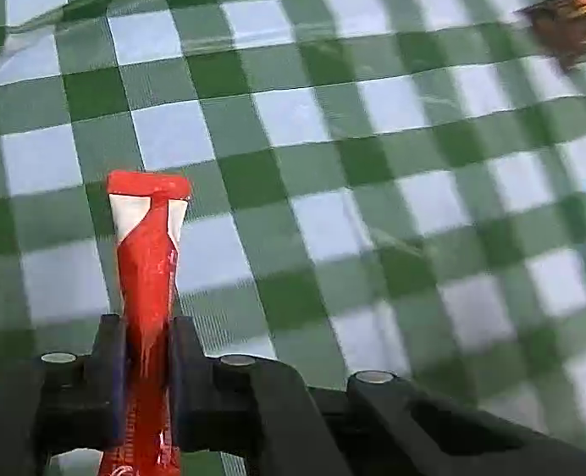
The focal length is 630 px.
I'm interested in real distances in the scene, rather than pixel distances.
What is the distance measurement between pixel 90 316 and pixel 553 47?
32.6 centimetres

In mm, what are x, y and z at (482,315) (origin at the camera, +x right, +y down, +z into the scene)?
(93, 38, 295)

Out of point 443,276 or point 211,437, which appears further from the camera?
point 443,276

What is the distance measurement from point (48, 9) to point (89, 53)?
0.037m

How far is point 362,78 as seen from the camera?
1.082 ft

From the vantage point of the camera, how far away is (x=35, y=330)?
23.6cm

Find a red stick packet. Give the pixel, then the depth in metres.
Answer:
[145, 281], 0.155 metres

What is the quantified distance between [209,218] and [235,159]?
0.033 meters

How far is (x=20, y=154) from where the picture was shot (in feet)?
0.856

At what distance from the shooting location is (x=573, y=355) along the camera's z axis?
300 millimetres

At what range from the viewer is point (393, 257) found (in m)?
0.294

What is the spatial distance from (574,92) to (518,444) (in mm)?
346

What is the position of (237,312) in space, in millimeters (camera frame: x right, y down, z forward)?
(-23, 32, 264)

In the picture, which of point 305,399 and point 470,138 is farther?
point 470,138

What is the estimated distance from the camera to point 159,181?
172 millimetres

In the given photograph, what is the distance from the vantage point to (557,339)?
0.301 metres

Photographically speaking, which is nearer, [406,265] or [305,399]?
[305,399]

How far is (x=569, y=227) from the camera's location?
1.084 feet
